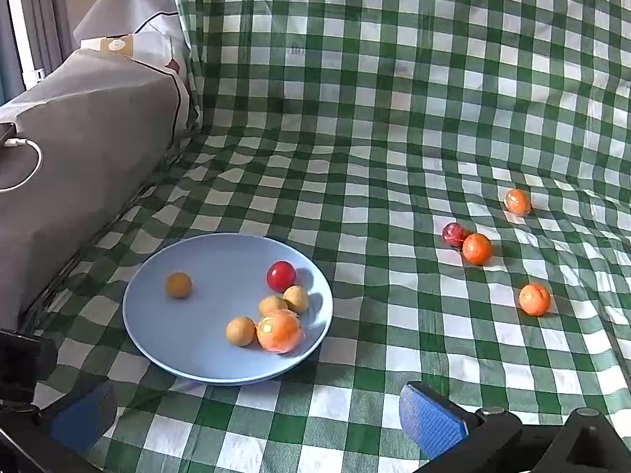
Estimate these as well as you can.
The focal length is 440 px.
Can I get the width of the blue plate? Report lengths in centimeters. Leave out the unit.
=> 19.4
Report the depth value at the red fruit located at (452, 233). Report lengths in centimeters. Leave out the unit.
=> 49.1
